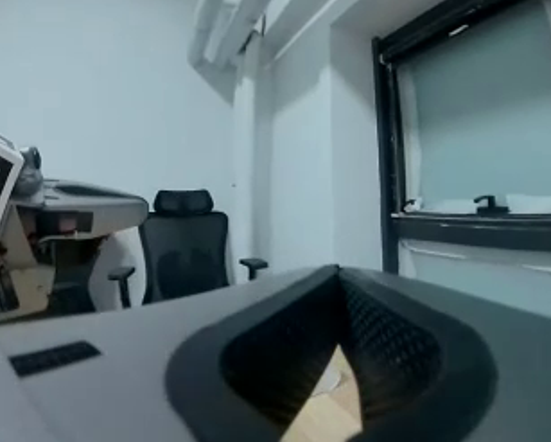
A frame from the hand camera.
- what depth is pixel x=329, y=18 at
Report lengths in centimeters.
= 96
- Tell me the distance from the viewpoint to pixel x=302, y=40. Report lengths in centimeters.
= 122
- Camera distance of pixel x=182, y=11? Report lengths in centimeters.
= 168
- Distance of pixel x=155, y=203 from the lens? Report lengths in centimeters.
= 161
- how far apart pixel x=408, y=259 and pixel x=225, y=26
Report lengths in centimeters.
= 161
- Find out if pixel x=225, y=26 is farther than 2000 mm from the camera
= no
